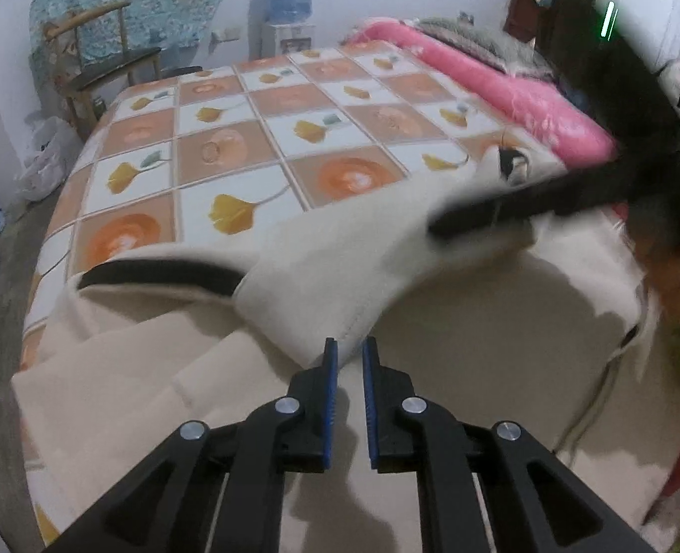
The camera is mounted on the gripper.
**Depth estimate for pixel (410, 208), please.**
Pixel (410, 208) sits about 0.172 metres away.

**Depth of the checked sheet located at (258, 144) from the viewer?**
0.271 metres.

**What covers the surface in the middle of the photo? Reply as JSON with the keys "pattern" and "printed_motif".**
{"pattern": "checked squares", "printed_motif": "yellow leaves"}

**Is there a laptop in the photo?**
No, there is no laptop in view.

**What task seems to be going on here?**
Handling cloth, perhaps folding or spreading it

